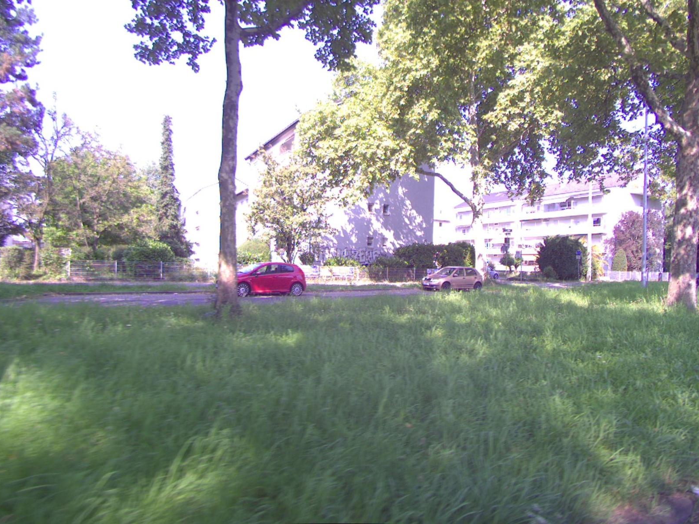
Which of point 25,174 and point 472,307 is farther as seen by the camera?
point 25,174

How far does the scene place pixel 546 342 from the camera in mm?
5790

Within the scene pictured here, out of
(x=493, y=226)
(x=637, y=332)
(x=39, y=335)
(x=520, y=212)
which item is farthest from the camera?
(x=493, y=226)

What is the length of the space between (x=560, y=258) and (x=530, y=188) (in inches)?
427

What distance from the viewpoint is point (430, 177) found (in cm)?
3936

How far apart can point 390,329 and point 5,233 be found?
27366 millimetres

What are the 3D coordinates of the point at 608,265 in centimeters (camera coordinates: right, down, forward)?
(3148, 41, 5263)

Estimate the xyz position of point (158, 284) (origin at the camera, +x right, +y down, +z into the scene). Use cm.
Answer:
(-820, 96, 1839)

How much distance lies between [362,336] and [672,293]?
9047mm

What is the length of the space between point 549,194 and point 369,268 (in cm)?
4929

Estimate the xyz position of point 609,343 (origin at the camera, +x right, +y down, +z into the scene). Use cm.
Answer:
(351, 106, 585)

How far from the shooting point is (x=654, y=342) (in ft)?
19.6

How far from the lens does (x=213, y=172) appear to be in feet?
25.2

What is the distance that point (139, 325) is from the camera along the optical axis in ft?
18.6

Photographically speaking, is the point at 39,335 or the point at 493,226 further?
the point at 493,226

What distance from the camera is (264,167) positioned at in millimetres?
26072

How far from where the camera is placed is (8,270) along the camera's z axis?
19.9m

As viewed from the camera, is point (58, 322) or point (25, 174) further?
point (25, 174)

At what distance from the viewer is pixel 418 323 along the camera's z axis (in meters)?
7.09

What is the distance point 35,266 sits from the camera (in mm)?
22358

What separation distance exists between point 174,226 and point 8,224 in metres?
21.8

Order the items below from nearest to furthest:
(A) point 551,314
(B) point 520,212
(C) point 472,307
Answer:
(A) point 551,314 < (C) point 472,307 < (B) point 520,212

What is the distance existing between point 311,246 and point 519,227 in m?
50.6
